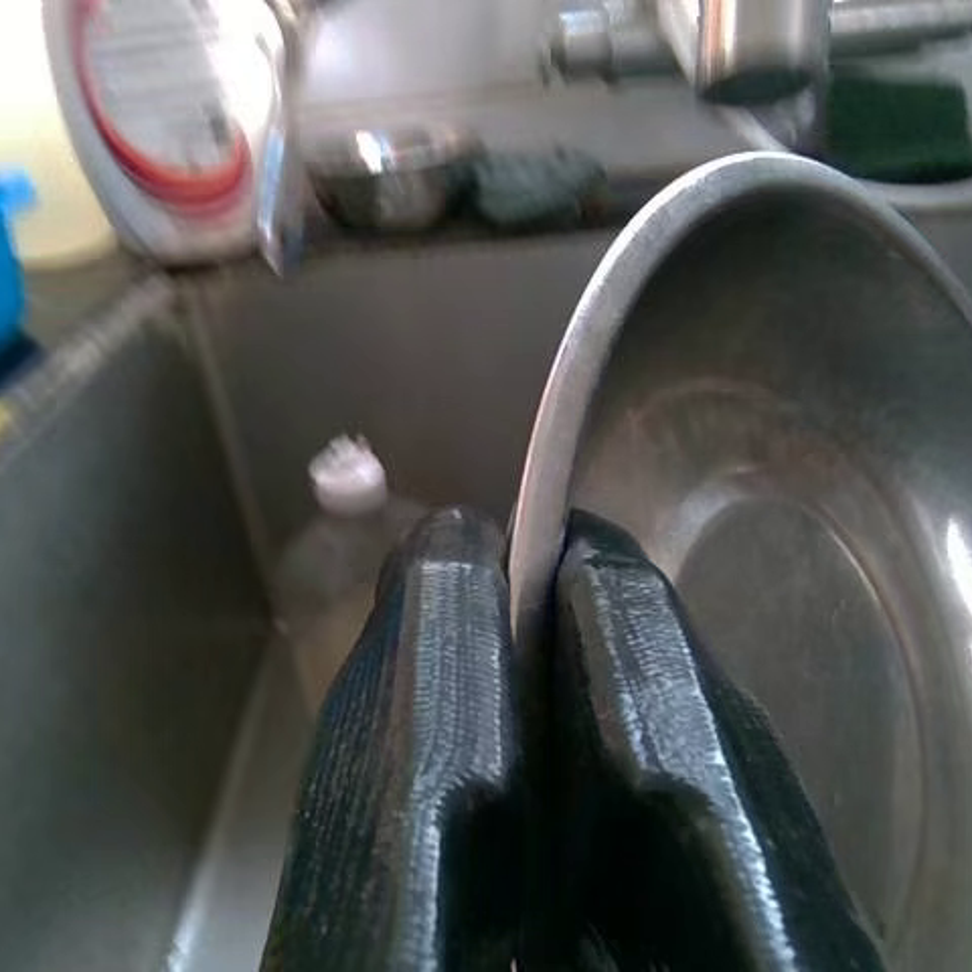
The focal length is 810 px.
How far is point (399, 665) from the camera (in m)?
0.065
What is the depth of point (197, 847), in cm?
33.1
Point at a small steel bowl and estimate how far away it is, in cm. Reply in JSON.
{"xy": [389, 181], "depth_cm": 36.1}
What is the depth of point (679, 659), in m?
0.065
